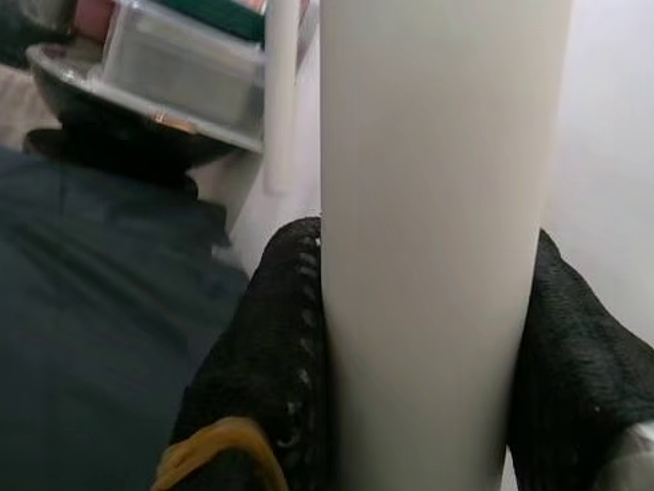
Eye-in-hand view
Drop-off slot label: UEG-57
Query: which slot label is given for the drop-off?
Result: UEG-57
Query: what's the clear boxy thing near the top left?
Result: It looks like a translucent plastic container.
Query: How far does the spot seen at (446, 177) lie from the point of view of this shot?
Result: 0.057 m
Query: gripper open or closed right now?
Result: Closed around an object
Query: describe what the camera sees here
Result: A close-up of a smooth white column-like object between two black textured gripper fingers, with dark fabric and some containers blurred in the background.
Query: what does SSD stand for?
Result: Solid-state drive
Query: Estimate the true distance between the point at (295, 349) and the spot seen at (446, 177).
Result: 0.025 m
